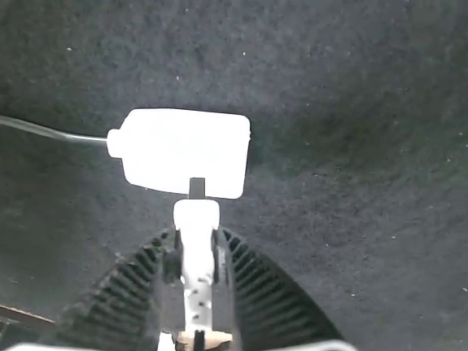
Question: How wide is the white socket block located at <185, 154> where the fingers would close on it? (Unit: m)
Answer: Roughly 0.03 metres.

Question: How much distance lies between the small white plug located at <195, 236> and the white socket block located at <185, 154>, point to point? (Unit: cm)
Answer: Roughly 3 centimetres.

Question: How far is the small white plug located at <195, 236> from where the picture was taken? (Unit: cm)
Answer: Roughly 13 centimetres.

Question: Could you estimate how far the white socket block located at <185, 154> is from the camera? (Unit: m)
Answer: Roughly 0.14 metres.

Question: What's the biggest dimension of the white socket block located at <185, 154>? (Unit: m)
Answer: Roughly 0.06 metres.

